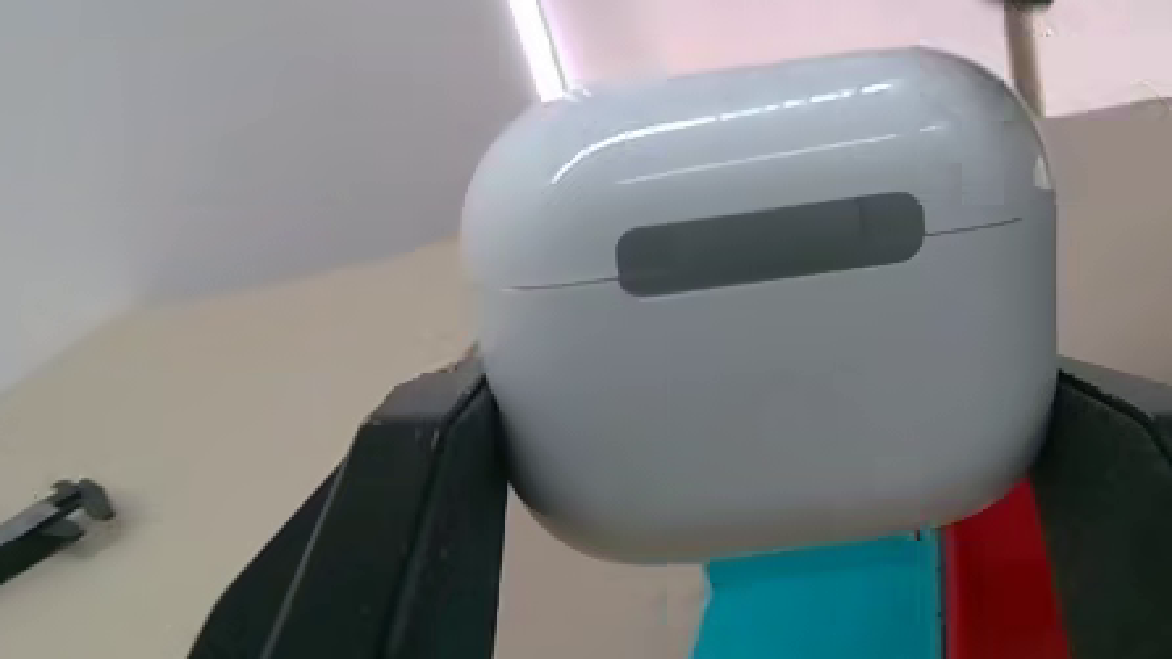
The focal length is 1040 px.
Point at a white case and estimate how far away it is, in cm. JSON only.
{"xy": [729, 376], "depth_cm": 8.7}
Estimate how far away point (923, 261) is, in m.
0.08
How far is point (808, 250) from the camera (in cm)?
8.4
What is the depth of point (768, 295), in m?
0.09
